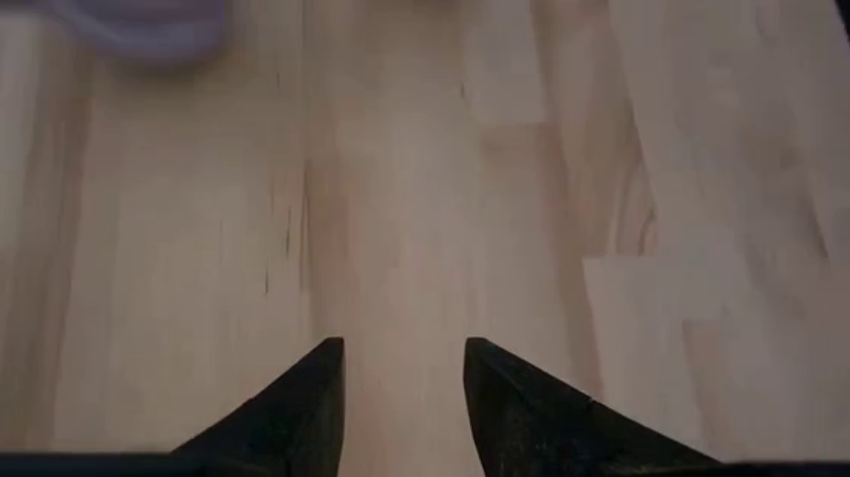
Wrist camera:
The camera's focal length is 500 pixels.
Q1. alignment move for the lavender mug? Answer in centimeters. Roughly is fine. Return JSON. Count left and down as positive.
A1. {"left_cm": 11, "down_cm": -8}

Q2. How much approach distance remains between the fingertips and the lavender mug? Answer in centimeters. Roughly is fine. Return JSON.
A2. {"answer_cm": 14}

